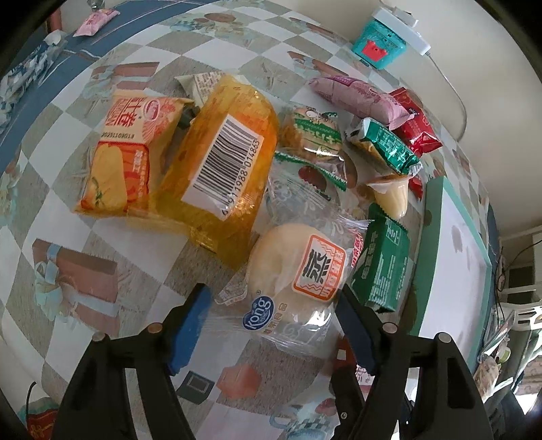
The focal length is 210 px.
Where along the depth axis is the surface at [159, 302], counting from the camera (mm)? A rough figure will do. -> As far as I can tell, the surface at [159, 302] is 107mm from the camera.
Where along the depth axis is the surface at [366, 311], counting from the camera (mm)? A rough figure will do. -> As far as I can tell, the surface at [366, 311] is 82mm from the camera.
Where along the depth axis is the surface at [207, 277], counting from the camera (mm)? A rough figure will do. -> As far as I can tell, the surface at [207, 277] is 119mm from the camera.
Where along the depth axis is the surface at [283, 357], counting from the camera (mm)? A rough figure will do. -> As far as I can tell, the surface at [283, 357] is 123mm from the camera.
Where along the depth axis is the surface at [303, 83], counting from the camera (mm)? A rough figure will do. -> As far as I can tell, the surface at [303, 83] is 179mm from the camera.
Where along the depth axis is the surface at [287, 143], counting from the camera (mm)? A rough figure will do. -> As far as I can tell, the surface at [287, 143] is 133mm from the camera.
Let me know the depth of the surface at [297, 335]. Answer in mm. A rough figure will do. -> The camera sees the surface at [297, 335] at a depth of 98mm.
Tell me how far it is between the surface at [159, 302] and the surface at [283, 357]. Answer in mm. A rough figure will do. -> The segment joining the surface at [159, 302] and the surface at [283, 357] has a length of 88mm.
